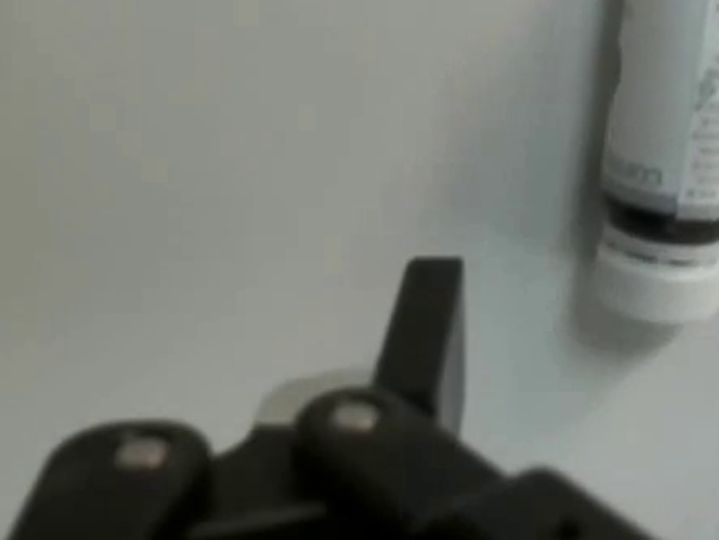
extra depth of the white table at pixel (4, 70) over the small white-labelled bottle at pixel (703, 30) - 3.1 cm
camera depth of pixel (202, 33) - 19.5 cm
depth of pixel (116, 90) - 19.9 cm
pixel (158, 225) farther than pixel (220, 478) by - 8.9 cm
